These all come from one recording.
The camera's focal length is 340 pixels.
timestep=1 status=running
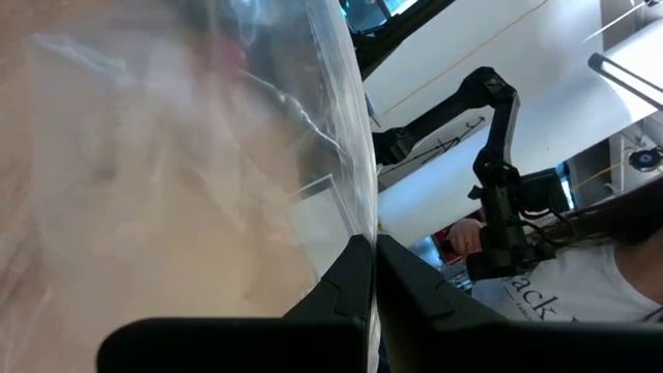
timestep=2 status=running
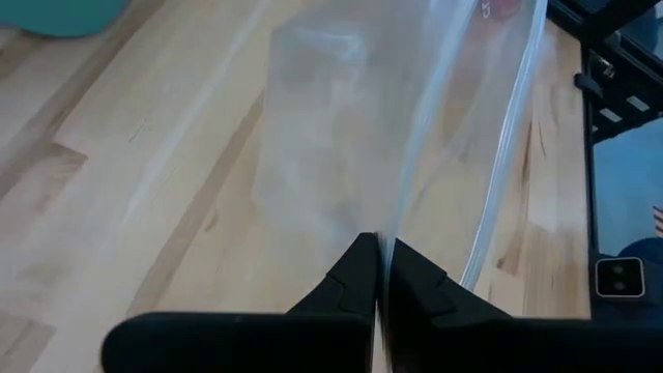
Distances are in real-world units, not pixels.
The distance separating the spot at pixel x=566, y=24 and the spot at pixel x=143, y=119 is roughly 658 millimeters.
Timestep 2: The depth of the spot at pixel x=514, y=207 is 374 millimeters.
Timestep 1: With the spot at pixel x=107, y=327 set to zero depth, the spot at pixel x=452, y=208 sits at 2298 millimeters.
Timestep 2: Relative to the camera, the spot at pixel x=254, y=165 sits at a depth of 275 millimeters.
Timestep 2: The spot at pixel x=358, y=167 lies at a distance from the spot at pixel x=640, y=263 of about 314 millimeters.
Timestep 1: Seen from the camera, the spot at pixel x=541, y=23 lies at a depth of 2825 millimeters.
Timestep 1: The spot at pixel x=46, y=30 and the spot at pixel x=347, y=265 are 350 millimeters apart.
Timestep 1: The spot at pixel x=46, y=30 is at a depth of 278 millimeters.
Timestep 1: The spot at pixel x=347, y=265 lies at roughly 79 millimeters from the camera.
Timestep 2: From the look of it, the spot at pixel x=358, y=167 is 298 millimeters from the camera.
